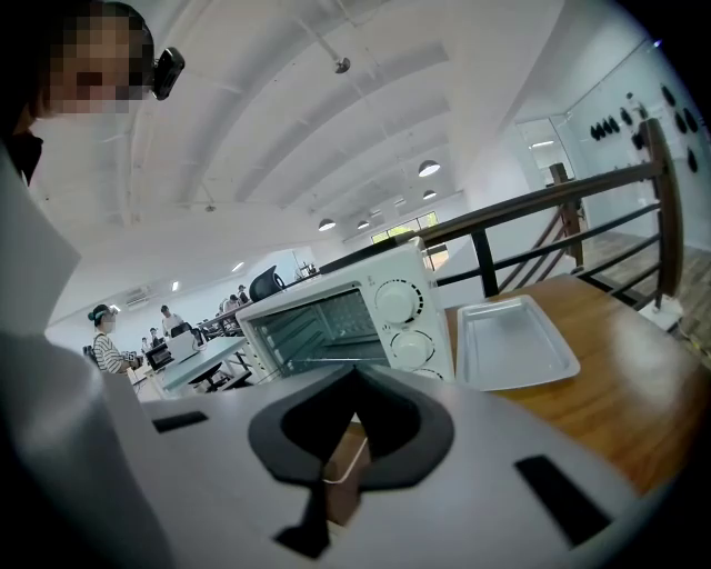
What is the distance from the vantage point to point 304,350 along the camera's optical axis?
478mm

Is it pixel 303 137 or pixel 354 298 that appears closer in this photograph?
pixel 354 298

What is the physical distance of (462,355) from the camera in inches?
11.73

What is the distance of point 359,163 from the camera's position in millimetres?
3914

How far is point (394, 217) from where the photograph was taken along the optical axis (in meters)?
5.760

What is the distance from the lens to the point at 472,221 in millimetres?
550

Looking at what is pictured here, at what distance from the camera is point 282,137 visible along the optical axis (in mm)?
2433

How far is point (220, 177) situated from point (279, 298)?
13.806 ft

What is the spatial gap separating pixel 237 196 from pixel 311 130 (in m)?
2.437

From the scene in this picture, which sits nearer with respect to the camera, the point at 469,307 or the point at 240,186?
the point at 469,307

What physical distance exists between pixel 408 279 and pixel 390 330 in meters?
0.068

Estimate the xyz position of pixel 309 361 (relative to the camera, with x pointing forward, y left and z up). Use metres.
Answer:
(0.474, 0.140, -0.247)

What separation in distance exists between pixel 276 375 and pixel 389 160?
5265 millimetres

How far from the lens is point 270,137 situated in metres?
2.320

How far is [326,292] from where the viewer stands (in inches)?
8.81

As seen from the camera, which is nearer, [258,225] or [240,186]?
[240,186]

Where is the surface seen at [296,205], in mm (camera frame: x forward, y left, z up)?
(4935, 1899, 2444)
